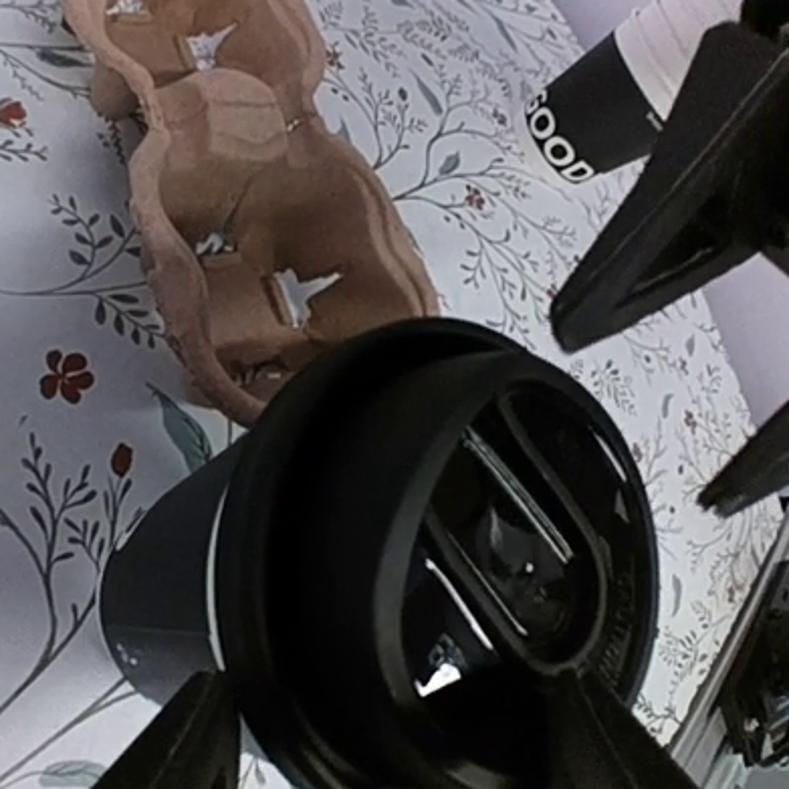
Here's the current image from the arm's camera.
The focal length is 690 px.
[request] Which direction word would mislead someone about where the carrier at pixel (237, 186) is relative to the cup at pixel (438, 549), left or right?
[reply] right
[request] If the carrier at pixel (237, 186) and the cup at pixel (438, 549) swapped places, would the carrier at pixel (237, 186) look smaller to the camera afterward?
[reply] no
[request] If the gripper were directly over the carrier at pixel (237, 186) but should be over the cup at pixel (438, 549), which way should it shift to correct the error, left or right?
[reply] right
